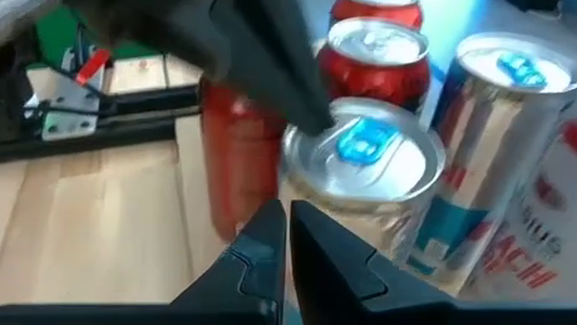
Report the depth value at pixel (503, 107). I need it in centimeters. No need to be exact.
approximately 18cm

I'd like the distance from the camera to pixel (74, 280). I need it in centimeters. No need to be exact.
approximately 29cm

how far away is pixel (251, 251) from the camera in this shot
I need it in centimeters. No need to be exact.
approximately 8cm

